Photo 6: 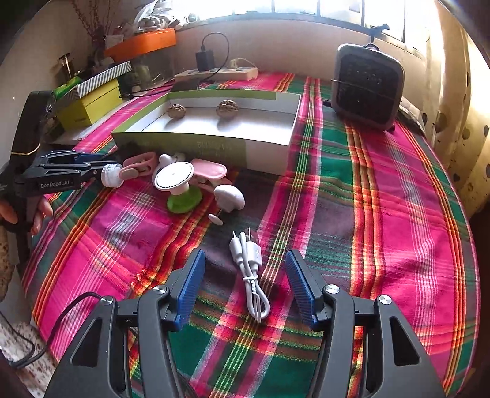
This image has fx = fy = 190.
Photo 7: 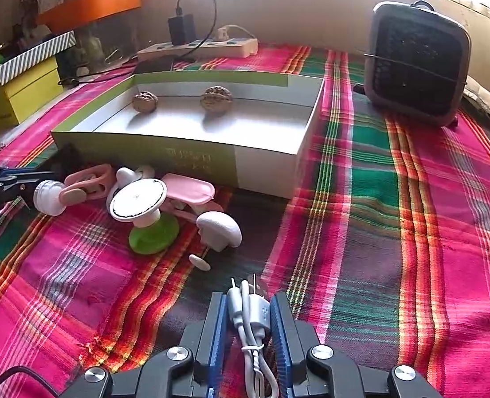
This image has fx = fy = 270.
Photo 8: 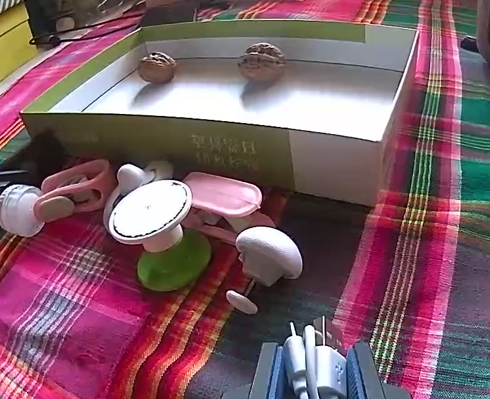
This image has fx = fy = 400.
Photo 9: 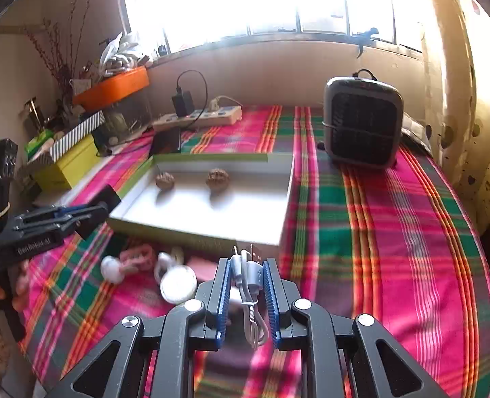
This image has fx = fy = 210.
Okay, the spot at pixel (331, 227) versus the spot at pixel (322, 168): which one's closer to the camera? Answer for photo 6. the spot at pixel (331, 227)
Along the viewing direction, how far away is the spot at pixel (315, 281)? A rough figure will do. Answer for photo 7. roughly 0.13 m
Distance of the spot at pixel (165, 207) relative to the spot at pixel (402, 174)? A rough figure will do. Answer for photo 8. roughly 0.11 m
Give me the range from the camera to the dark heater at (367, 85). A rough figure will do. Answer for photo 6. roughly 0.19 m
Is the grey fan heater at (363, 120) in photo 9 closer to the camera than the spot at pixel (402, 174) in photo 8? no
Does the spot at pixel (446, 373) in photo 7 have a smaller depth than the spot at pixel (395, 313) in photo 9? yes
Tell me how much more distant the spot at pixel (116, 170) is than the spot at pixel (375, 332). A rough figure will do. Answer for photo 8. roughly 0.10 m
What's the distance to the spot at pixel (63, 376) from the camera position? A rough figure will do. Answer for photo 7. roughly 0.10 m
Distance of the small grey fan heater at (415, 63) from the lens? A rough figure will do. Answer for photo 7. roughly 0.22 m
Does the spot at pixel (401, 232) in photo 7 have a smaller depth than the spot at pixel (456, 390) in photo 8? no
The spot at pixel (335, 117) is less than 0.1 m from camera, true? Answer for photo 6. no
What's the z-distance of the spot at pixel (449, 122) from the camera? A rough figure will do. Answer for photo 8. roughly 0.21 m
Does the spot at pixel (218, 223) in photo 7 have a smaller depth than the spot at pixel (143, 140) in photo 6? yes
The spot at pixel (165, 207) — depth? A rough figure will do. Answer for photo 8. roughly 0.15 m
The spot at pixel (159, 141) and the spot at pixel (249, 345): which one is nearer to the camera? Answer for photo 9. the spot at pixel (249, 345)
